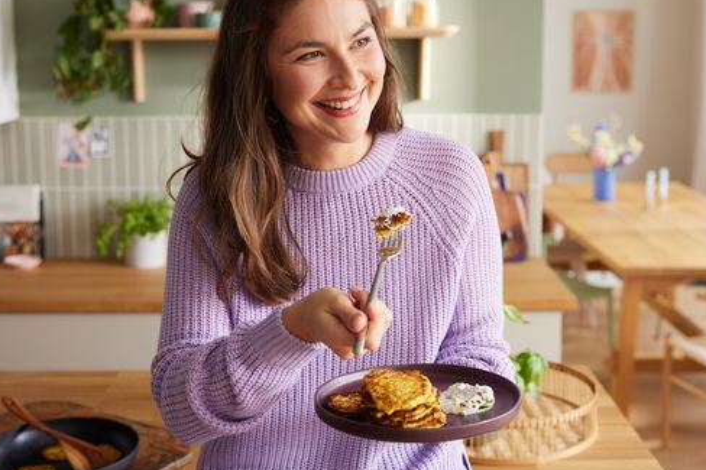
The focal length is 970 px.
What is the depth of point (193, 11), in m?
3.104
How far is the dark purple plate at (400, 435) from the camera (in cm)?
117.9
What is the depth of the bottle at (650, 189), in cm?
460.5
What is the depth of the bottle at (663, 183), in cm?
460.5
